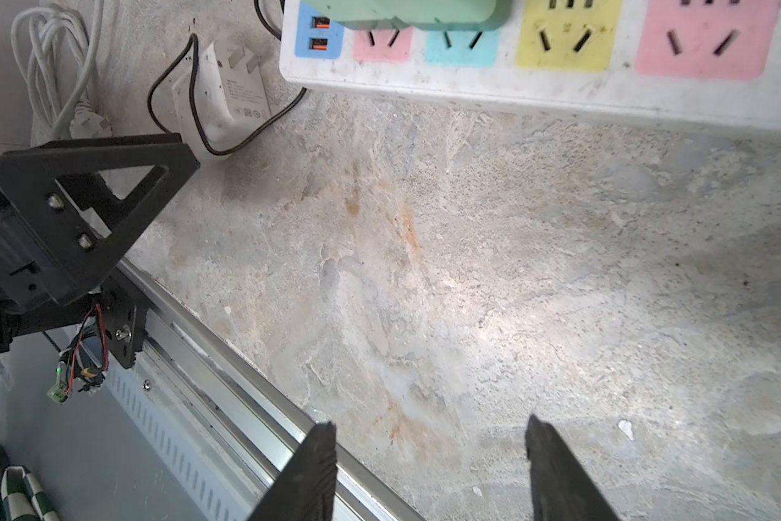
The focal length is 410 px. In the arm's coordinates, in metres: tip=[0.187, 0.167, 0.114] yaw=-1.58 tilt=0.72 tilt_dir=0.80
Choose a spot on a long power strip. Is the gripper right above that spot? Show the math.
Long power strip: at (673, 22)
Spot straight below the gripper: (553, 334)
Error right in the picture ≈ 0.048 m
Error up in the picture ≈ 0.105 m
Picture right, in the arm's axes = (cos(yaw), sin(yaw)) = (cos(-1.58), sin(-1.58)) = (-0.009, -1.000)
Picture up, in the arm's axes = (-sin(yaw), cos(yaw)) = (1.000, -0.009)
Move = error right × picture right + error up × picture up = 0.048 × (-0.009, -1.000) + 0.105 × (1.000, -0.009) = (0.105, -0.049) m
Target = tip + move = (0.187, 0.167) + (0.105, -0.049) = (0.292, 0.118) m
Distance to move = √(0.105² + (-0.049)²) = 0.116 m
Lined up (within 0.02 m)? 0.116 ≥ 0.02, so no
